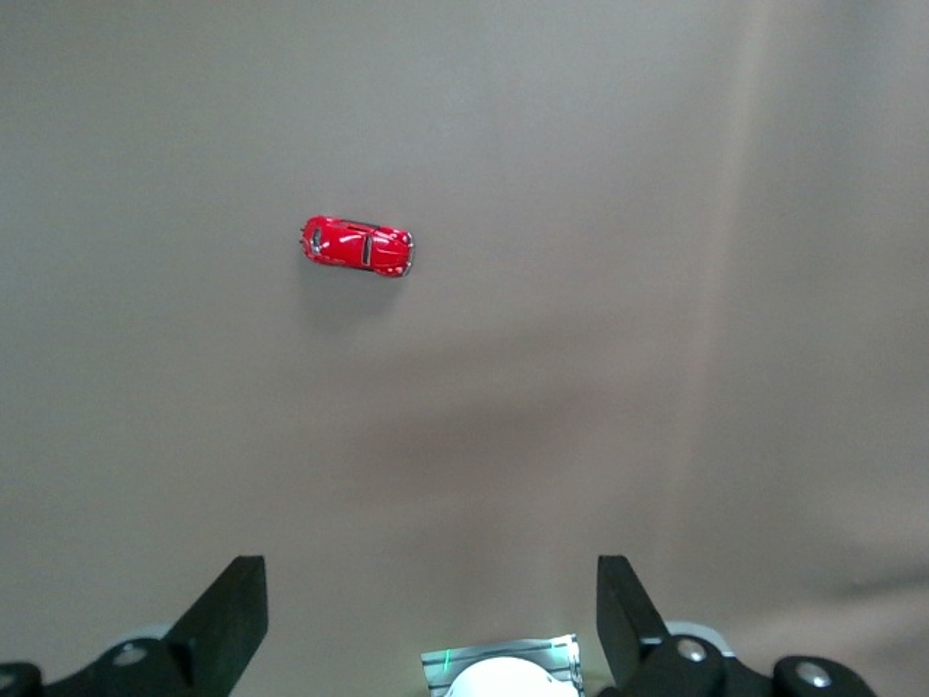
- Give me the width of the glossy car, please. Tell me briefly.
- Around 4.4 centimeters, I'd say.
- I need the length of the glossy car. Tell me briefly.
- Roughly 10.8 centimeters at its longest.
